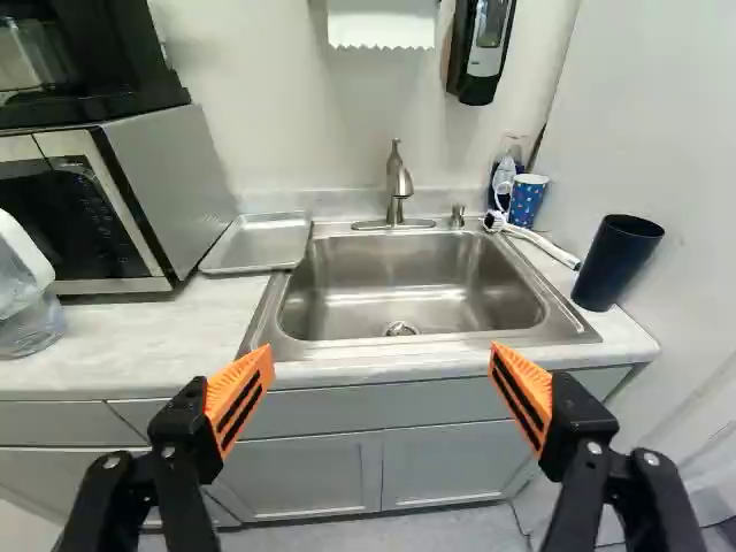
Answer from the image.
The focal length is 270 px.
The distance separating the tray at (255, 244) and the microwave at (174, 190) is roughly 22.6 cm.
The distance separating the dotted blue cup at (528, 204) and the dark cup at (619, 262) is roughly 33.3 cm.
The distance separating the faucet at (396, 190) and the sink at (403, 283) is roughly 35.9 cm.
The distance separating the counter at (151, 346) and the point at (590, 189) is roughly 92.3 cm.
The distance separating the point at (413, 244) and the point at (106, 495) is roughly 77.6 cm.
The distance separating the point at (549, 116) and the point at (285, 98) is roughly 69.6 cm.
